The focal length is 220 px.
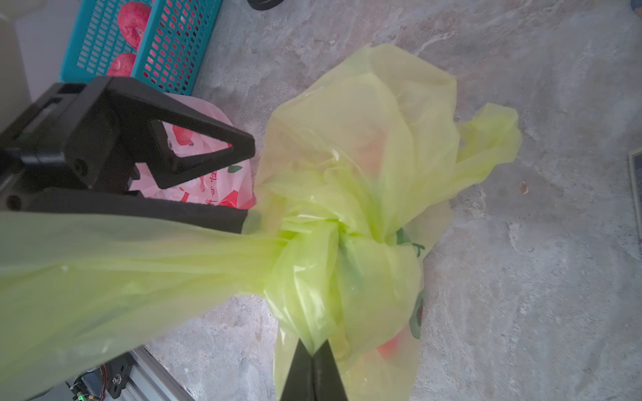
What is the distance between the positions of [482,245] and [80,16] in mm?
782

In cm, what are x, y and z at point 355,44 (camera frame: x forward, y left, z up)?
(31.2, -6.1, 21.6)

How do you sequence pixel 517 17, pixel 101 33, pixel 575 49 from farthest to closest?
pixel 101 33 → pixel 517 17 → pixel 575 49

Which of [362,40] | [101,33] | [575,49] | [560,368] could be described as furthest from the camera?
[101,33]

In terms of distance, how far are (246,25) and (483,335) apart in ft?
1.784

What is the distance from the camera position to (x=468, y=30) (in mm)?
255

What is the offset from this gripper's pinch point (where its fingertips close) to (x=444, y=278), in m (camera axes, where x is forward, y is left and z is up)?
(0.139, -0.138, -0.015)

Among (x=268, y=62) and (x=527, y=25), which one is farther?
(x=268, y=62)

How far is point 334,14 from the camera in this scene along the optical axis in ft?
1.089

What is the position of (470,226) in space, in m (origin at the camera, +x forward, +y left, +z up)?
(0.231, -0.164, -0.015)

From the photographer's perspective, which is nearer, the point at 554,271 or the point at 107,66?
the point at 554,271

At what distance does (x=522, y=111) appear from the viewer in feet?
0.738

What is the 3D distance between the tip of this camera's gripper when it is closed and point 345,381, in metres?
0.095

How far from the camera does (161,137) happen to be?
0.152 meters

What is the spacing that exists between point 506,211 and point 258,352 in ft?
1.096

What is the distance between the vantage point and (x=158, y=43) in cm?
35.9

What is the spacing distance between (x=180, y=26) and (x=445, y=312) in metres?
0.553

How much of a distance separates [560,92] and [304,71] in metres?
0.293

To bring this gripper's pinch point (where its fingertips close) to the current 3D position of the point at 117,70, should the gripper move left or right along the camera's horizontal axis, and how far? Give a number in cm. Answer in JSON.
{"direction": "left", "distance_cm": 36.9}

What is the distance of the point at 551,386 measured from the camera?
0.635ft

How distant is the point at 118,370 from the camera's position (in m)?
0.412

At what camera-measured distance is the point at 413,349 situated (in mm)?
233

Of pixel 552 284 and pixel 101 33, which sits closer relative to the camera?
pixel 552 284

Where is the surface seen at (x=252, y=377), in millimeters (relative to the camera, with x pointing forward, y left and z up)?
(310, 81, -214)

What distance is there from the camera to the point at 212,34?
1.447 feet

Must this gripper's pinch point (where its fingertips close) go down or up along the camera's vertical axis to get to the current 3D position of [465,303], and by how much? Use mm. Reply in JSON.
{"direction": "down", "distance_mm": 35}

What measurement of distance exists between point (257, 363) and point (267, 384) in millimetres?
27
